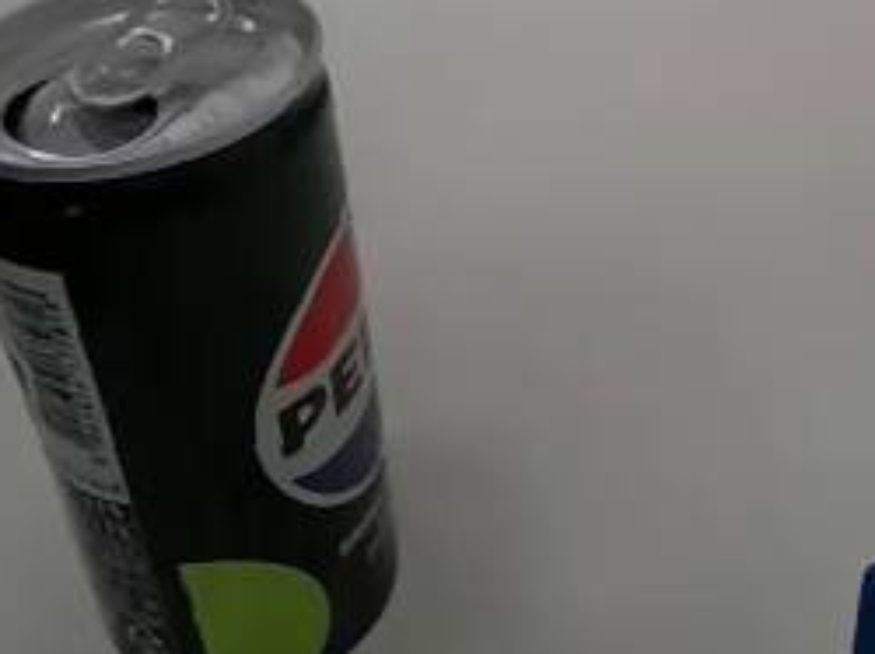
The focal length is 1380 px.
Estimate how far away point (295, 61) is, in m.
0.176
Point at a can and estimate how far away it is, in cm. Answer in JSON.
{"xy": [176, 333], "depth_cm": 17.4}
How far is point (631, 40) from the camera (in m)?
0.376
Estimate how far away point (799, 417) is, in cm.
25.4
